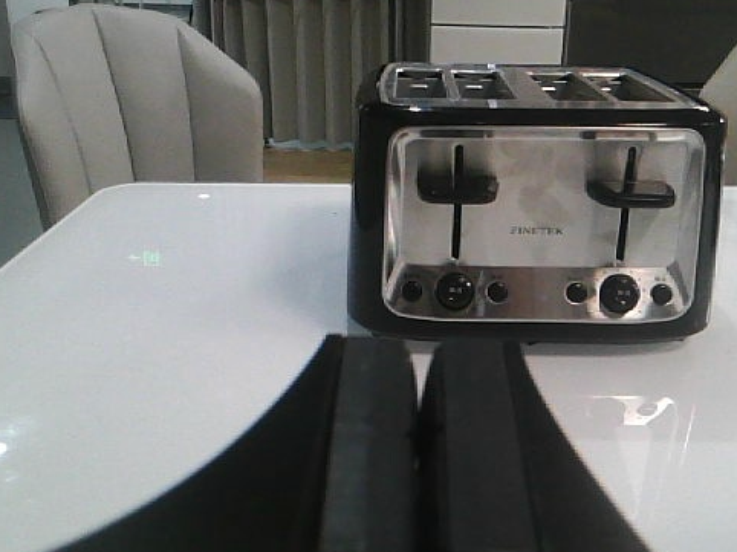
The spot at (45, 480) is 0 millimeters above the table.
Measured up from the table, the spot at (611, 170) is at 134 millimeters.
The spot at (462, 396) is 209 millimeters above the table.
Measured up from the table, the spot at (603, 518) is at 210 millimeters.
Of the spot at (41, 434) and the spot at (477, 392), the spot at (477, 392) is higher.
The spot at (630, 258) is 71 millimeters above the table.
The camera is 263 millimeters above the table.
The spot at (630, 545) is 210 millimeters above the table.
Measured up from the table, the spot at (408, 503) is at 209 millimeters.
